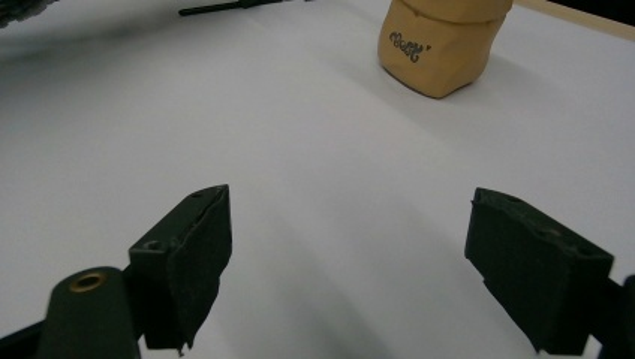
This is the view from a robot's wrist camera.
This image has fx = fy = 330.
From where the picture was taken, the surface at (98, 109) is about 9.8 in away.
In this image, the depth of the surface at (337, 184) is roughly 7.6 in.
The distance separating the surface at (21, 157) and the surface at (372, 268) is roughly 9.5 in.
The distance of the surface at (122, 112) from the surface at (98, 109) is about 0.8 in.
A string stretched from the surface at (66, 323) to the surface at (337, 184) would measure 6.0 in.
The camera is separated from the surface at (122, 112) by 9.6 in.
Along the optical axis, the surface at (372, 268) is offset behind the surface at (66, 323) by 4.2 in.
